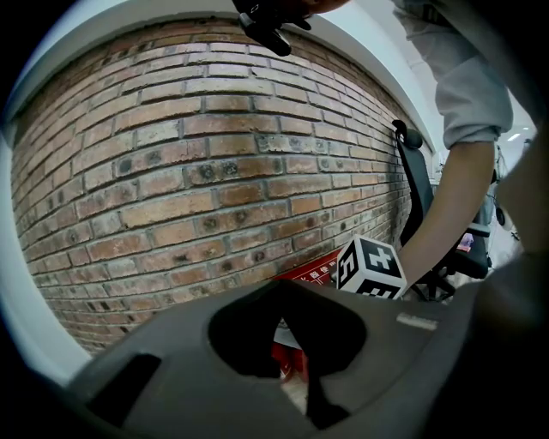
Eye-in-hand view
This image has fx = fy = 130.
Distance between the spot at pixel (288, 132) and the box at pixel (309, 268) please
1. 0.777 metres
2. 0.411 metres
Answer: 2.
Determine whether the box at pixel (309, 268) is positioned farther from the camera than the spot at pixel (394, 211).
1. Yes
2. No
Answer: 2.
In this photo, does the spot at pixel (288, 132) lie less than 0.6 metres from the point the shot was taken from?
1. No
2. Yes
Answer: 2.
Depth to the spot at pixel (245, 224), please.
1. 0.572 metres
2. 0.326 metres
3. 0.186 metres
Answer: 2.
